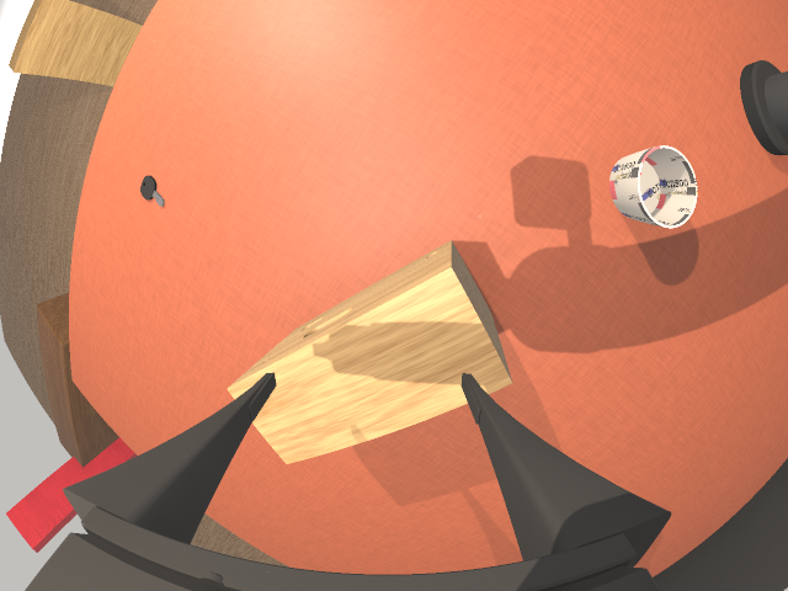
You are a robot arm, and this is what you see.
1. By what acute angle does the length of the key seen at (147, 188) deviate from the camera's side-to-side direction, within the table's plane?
Approximately 40°
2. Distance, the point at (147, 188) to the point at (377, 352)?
Approximately 28.5cm
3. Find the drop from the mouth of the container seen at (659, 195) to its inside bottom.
Approximately 4.1cm
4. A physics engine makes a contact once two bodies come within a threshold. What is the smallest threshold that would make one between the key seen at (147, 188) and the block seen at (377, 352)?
Approximately 17.7cm
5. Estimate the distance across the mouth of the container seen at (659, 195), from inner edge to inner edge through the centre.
Approximately 4.8cm
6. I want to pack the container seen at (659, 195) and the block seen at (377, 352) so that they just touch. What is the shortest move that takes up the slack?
Approximately 11.6cm
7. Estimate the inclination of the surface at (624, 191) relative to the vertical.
Approximately 3°
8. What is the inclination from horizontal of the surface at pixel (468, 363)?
Approximately 0°
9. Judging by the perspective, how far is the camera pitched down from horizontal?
Approximately 71°
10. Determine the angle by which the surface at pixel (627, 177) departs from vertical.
Approximately 2°
